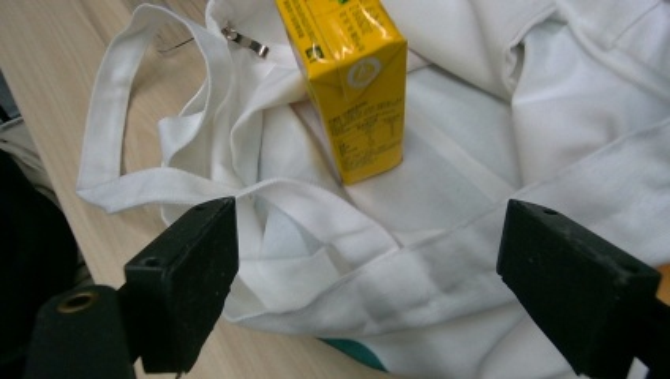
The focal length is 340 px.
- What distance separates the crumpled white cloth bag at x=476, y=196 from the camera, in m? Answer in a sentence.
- Looking through the camera, the crumpled white cloth bag at x=476, y=196 is about 0.214 metres away.
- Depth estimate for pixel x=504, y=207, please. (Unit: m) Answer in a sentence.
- In camera coordinates, pixel x=504, y=207 has a depth of 0.134 metres.
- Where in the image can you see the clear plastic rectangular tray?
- This photo doesn't show any clear plastic rectangular tray.
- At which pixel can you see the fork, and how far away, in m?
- This photo doesn't show any fork.
